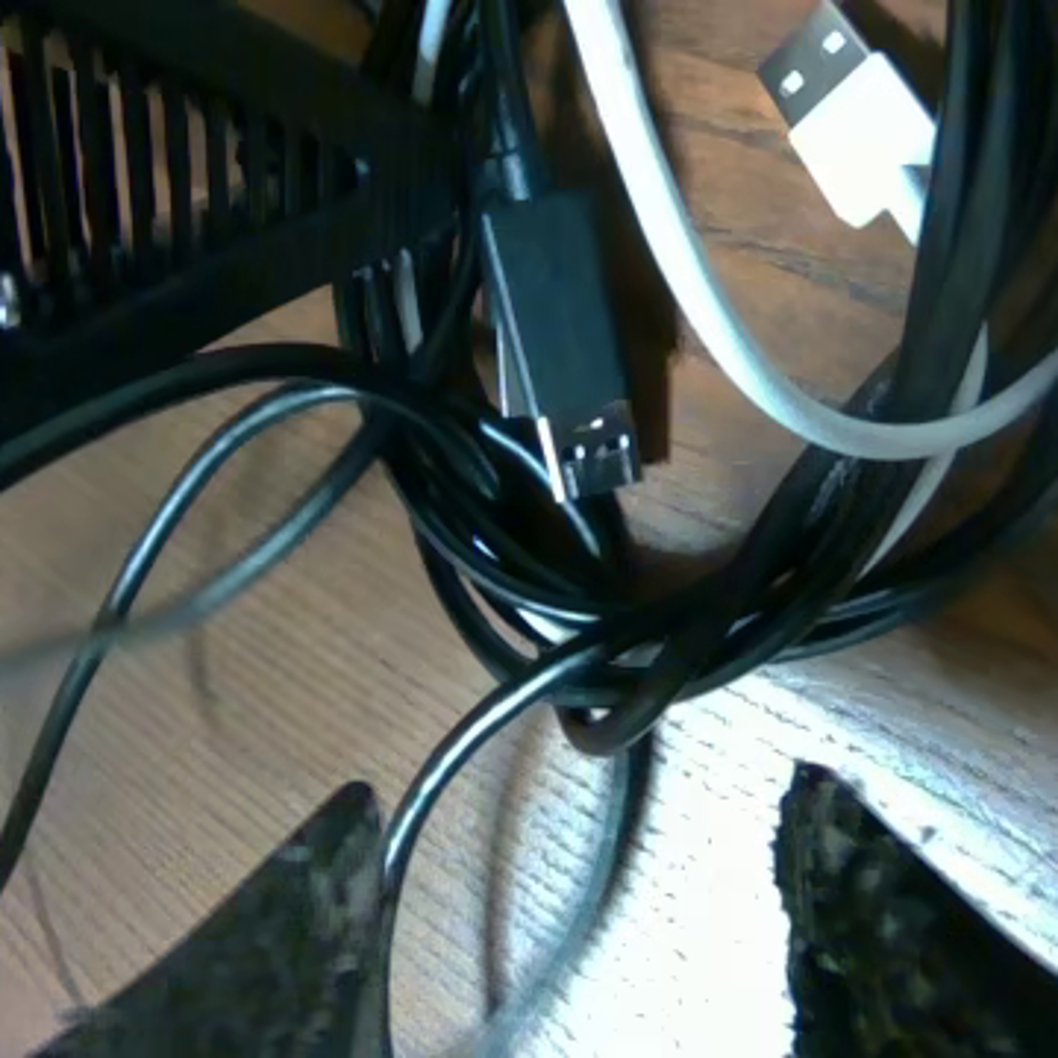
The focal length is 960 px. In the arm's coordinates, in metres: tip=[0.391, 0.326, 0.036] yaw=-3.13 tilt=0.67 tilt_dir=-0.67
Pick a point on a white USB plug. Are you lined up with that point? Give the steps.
White USB plug: pixel (850, 107)
Going straight down, the gripper lands at: (720, 771)
Gap right in the picture ≈ 0.020 m
Gap up in the picture ≈ 0.083 m
Picture right, in the arm's axes = (cos(yaw), sin(yaw)) = (cos(-3.13), sin(-3.13)) = (-1.000, -0.012)
Picture up, in the arm's axes = (-sin(yaw), cos(yaw)) = (0.012, -1.000)
Move = gap right × picture right + gap up × picture up = 0.020 × (-1.000, -0.012) + 0.083 × (0.012, -1.000) = (-0.019, -0.083) m
New position = tip + move = (0.391, 0.326) + (-0.019, -0.083) = (0.372, 0.243) m
Length of the move = √((-0.019)² + (-0.083)²) = 0.085 m
Lined up (within 0.02 m)? 0.085 ≥ 0.02, so no
